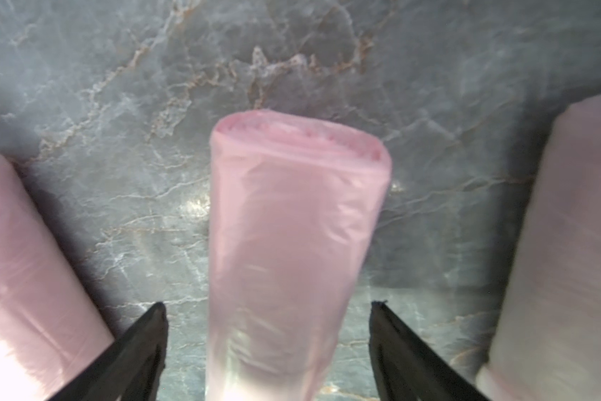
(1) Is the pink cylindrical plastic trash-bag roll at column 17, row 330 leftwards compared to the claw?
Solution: yes
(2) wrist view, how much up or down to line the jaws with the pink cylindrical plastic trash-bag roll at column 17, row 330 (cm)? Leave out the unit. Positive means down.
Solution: 0.6
